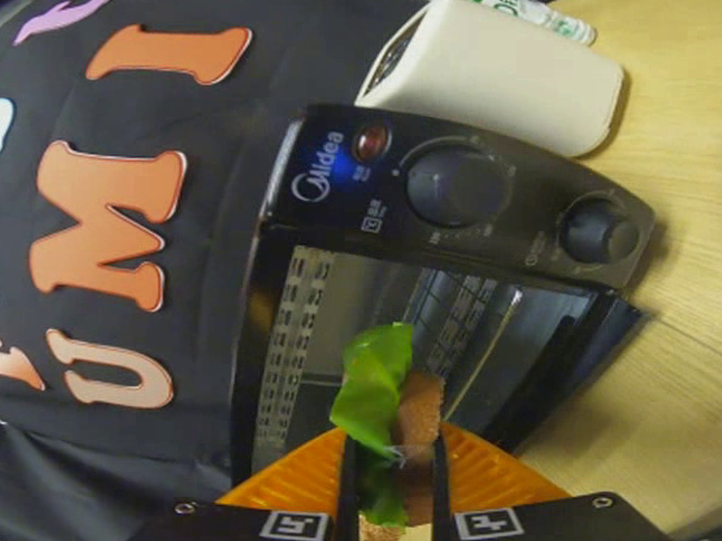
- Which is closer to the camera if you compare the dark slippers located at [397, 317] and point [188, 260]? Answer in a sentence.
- I can't tell, because I don't see any dark slippers.
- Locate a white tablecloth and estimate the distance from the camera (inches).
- I'd need a view that shows the white tablecloth, and this one doesn't.
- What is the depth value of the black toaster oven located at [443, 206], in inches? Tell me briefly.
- 5.3 inches from the camera.
